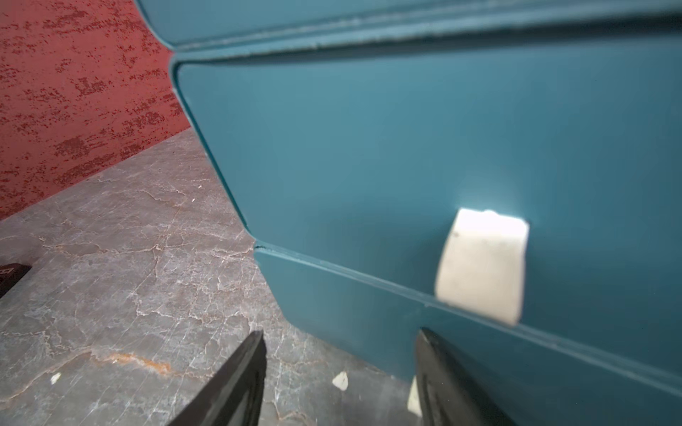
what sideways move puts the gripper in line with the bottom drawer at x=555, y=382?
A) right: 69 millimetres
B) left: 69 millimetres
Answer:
A
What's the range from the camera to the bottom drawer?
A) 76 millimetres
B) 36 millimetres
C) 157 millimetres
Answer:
A
